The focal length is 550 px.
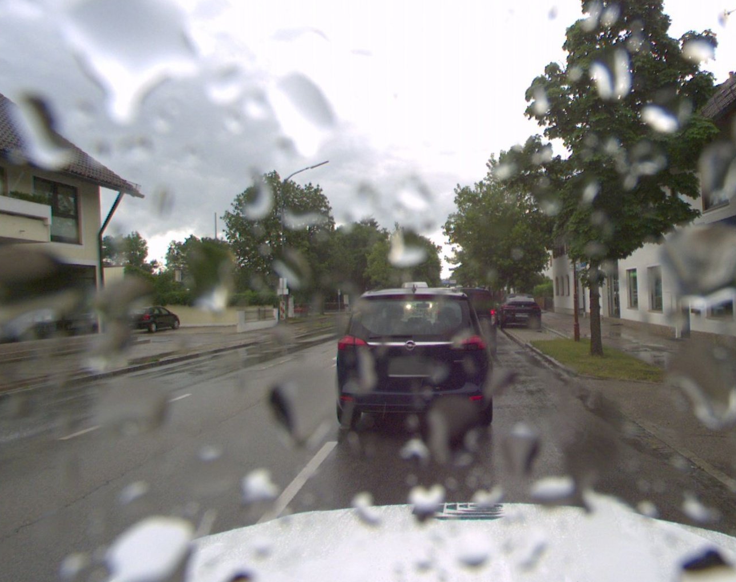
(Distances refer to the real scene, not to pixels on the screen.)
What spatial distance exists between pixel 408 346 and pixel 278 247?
1399 inches

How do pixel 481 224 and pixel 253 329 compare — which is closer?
pixel 253 329

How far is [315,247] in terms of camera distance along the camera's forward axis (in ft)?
137

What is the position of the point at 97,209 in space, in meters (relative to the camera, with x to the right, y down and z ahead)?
(-10.45, -3.19, 23.94)

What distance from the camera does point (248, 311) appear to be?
35450 millimetres

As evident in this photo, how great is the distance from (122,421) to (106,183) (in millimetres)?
17551

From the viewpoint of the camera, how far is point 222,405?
332 inches

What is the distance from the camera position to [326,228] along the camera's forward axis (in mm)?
42840

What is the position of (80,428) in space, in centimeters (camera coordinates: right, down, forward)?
(-352, 170, 760)

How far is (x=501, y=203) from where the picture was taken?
3710 centimetres

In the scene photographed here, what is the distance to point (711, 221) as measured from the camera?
13201 mm

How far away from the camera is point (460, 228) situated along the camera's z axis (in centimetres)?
3679

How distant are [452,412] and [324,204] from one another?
38585 mm

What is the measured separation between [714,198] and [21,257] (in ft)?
70.7

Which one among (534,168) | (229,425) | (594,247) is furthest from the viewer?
(534,168)

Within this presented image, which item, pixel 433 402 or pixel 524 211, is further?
pixel 524 211

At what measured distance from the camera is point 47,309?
24.0 m

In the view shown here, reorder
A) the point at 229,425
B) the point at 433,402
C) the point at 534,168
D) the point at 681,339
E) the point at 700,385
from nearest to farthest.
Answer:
the point at 433,402, the point at 229,425, the point at 700,385, the point at 534,168, the point at 681,339

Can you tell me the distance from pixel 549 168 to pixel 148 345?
16917 millimetres

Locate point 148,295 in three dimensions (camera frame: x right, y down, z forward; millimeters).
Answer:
(-13258, 305, 37063)

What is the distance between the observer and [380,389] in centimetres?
585

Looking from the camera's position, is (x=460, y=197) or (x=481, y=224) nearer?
(x=481, y=224)

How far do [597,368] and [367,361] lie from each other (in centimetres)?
600
